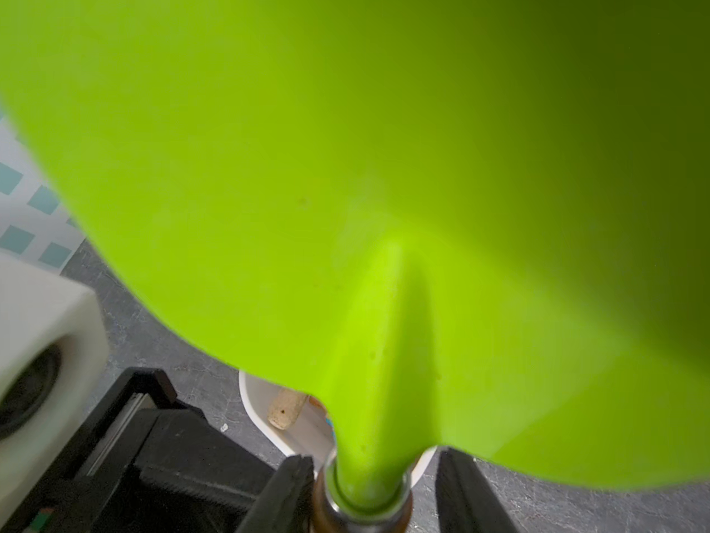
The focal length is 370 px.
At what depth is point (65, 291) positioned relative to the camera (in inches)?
3.01

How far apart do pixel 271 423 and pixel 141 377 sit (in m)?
0.144

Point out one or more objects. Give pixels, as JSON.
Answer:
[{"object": "blade", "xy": [428, 178]}]

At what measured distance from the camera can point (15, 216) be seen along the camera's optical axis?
50.9 centimetres

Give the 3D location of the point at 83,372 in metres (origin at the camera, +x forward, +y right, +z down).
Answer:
(0.084, -0.058, 0.022)

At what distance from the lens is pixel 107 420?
13.3cm

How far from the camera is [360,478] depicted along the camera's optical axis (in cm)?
6.8

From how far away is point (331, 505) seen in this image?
0.074 meters

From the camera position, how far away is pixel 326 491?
0.076 m

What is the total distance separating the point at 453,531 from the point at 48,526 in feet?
0.351

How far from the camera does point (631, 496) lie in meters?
0.240

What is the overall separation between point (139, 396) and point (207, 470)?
4.4cm

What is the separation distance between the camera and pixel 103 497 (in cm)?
10.9

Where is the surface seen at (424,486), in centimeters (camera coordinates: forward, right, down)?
(28.4, 5.5, 15.8)
